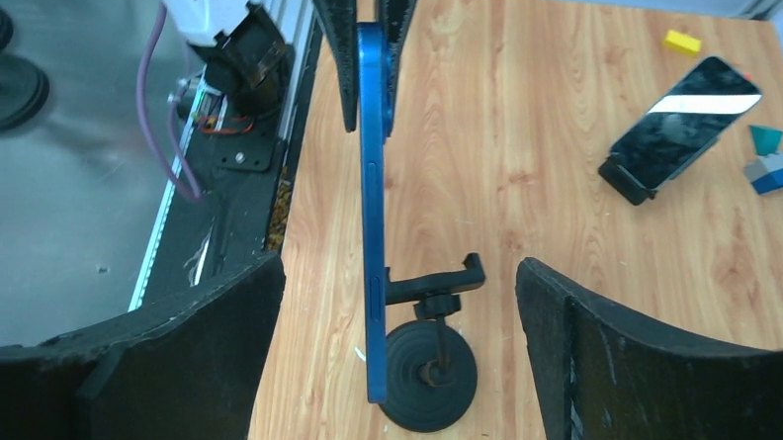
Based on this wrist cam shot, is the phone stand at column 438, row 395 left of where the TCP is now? no
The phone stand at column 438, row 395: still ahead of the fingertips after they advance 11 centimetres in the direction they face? no
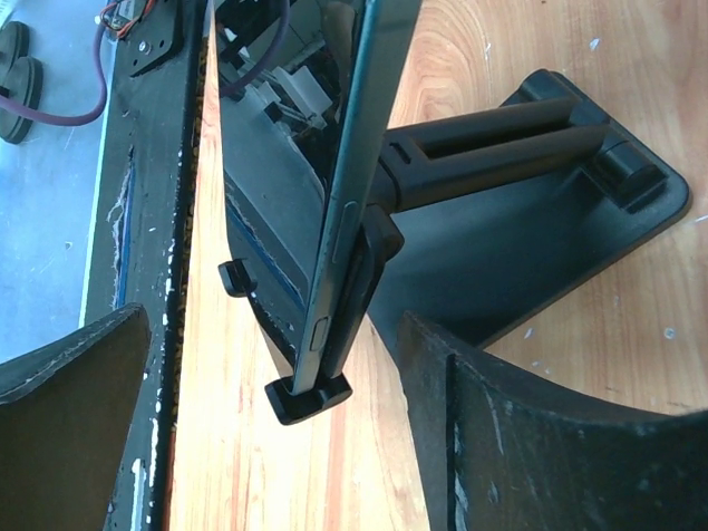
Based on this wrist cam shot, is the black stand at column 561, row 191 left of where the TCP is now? no
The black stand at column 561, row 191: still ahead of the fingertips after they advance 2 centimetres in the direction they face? yes
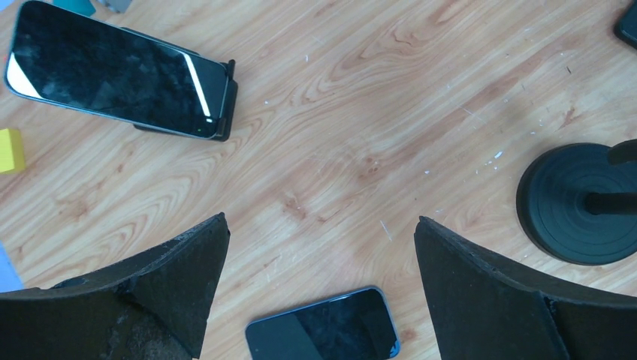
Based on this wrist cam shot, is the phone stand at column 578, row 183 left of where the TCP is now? no
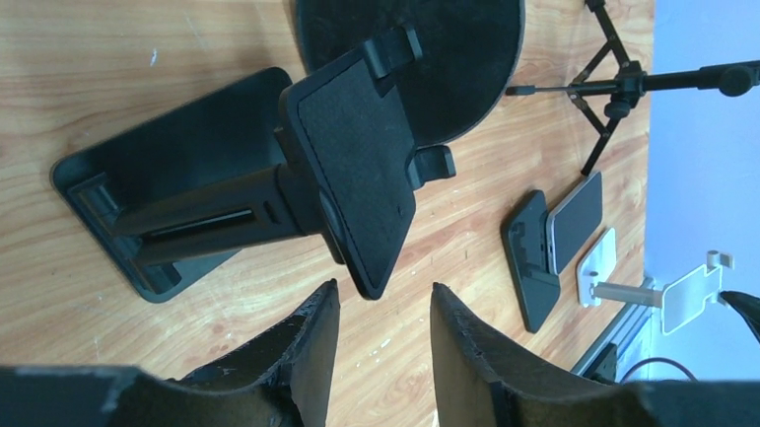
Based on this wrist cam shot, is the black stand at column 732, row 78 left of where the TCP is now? no
